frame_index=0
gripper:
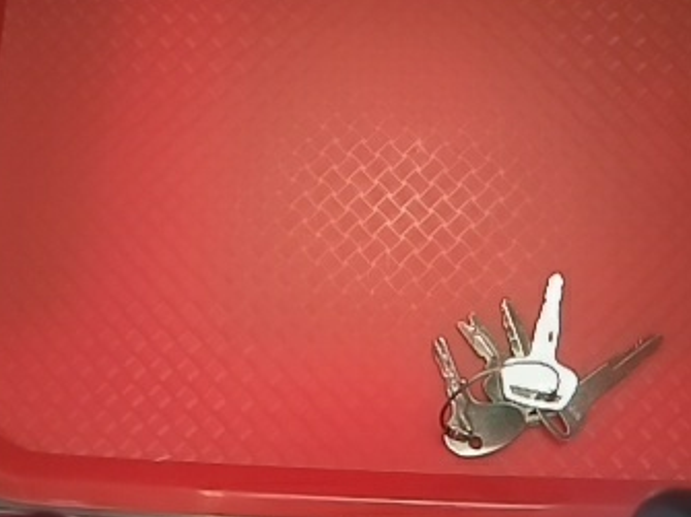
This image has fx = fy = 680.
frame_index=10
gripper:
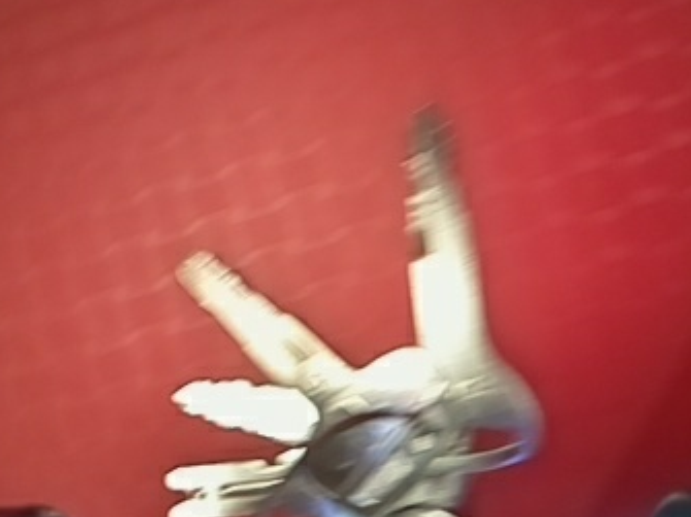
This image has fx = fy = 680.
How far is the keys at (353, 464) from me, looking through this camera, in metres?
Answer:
0.121 m.
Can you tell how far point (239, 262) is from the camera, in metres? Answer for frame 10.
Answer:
0.128 m.
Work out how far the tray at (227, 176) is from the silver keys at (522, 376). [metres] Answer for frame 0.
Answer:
0.154 m.
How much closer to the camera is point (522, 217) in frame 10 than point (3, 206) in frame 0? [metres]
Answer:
0.179 m.
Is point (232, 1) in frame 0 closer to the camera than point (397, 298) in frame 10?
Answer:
Nope.
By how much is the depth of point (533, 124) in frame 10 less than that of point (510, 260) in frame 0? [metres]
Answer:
0.168 m.
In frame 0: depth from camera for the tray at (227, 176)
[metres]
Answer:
0.302 m.
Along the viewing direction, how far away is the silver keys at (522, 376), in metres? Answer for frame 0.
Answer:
0.285 m.
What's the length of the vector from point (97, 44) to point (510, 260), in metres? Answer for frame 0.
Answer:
0.211 m.
